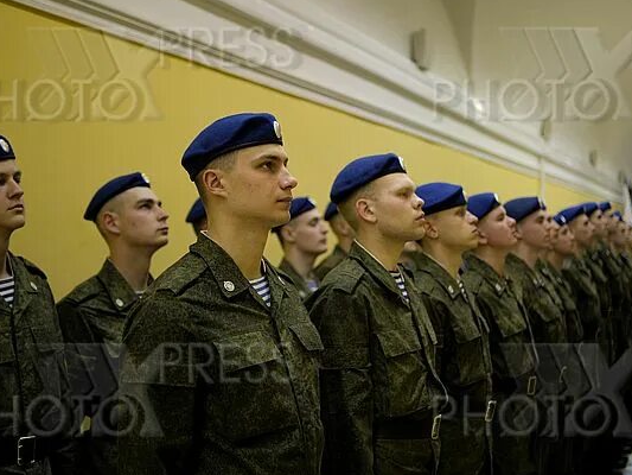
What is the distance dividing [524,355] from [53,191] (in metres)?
2.29

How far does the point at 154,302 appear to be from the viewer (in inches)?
86.7

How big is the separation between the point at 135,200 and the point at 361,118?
3.61 meters

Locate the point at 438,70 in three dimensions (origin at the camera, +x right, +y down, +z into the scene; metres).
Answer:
(1.22, -1.66, 8.94)

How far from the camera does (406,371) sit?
2924 mm

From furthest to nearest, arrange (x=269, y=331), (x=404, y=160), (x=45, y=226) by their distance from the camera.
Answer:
1. (x=404, y=160)
2. (x=45, y=226)
3. (x=269, y=331)

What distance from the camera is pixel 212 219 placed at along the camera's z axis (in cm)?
242

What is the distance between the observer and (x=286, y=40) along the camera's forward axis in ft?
18.7

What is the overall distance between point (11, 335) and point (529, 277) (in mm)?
3315

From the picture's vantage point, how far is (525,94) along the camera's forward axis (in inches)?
446

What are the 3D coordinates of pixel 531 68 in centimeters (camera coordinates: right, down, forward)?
(249, -195, 1028)

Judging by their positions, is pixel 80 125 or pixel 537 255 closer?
pixel 80 125

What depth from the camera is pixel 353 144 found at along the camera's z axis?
22.5 ft

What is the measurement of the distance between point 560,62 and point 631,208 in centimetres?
1347

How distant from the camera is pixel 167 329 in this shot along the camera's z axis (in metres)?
2.18

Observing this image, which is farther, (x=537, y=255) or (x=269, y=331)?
(x=537, y=255)

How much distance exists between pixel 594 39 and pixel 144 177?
739 centimetres

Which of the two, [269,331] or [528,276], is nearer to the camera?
[269,331]

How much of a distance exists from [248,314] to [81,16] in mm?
2113

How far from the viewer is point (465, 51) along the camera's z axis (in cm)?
921

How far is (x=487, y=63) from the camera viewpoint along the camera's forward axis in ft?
31.7

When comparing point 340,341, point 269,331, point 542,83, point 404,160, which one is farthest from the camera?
point 542,83

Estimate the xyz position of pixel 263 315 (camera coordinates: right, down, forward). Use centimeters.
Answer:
(-13, 20, 235)
